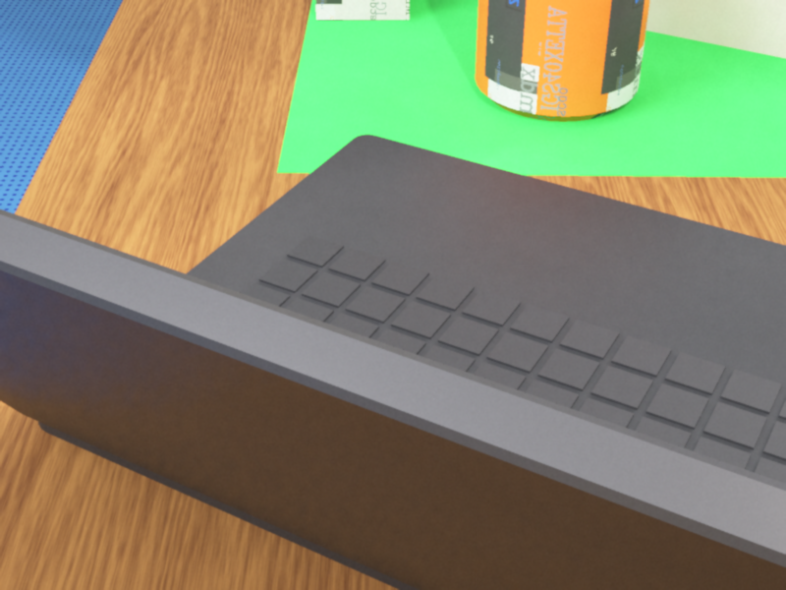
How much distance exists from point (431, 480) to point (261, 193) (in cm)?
36.7

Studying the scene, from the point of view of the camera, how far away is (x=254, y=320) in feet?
0.453

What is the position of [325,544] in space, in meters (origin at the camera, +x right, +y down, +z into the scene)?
(-0.019, 0.069, 0.320)

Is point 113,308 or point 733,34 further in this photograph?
point 733,34

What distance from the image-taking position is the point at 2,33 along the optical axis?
2.690m

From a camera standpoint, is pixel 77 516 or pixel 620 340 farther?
pixel 620 340

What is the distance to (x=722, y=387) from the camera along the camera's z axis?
382 mm

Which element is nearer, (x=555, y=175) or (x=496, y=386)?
(x=496, y=386)

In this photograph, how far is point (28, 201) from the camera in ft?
1.653

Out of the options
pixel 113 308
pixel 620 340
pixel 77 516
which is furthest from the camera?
pixel 620 340

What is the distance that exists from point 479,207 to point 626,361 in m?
0.111

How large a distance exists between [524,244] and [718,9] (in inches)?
10.00

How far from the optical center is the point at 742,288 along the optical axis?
42.8 cm

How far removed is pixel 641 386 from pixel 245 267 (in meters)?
0.156

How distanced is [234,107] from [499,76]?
0.134m

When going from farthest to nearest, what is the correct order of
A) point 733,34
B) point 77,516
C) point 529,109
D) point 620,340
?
1. point 733,34
2. point 529,109
3. point 620,340
4. point 77,516

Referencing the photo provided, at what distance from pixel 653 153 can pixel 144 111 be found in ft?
0.820

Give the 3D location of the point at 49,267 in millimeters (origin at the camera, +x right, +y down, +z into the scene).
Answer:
(-45, -4, 150)

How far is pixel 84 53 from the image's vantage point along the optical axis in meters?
2.600

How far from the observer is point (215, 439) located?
215 millimetres

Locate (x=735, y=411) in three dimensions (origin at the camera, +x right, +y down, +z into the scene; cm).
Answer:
(11.1, 3.8, 37.1)

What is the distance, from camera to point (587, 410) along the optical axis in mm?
372

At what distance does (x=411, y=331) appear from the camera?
0.406 metres
